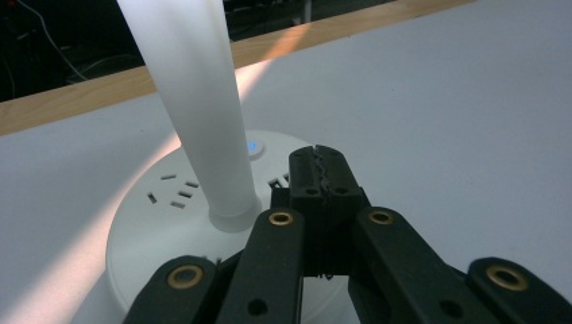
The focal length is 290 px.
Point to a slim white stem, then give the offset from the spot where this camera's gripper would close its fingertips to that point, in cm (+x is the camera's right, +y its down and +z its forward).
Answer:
[196,101], offset (-3.5, -2.5, -3.0)

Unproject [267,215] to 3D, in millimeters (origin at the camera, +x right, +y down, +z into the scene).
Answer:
(-5, 13, 74)

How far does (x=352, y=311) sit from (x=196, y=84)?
0.106 meters

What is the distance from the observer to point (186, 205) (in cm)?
13.9

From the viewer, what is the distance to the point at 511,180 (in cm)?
18.2

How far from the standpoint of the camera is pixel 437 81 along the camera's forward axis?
0.258 metres

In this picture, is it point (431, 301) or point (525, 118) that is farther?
point (525, 118)

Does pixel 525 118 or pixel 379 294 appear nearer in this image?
pixel 379 294

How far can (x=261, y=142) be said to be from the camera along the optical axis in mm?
166

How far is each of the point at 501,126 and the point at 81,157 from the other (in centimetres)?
30.7

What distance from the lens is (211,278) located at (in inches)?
2.23

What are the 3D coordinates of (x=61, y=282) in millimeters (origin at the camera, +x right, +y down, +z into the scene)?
(-115, 61, 148)

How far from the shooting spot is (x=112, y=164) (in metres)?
0.202

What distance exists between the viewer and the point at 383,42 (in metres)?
0.311

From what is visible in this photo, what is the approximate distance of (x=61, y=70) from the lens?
144.9 centimetres

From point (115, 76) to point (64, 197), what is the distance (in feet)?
0.604

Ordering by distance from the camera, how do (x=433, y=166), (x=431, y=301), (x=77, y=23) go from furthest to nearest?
(x=77, y=23), (x=433, y=166), (x=431, y=301)

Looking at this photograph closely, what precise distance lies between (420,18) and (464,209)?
0.907 ft

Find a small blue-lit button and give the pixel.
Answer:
(251, 145)
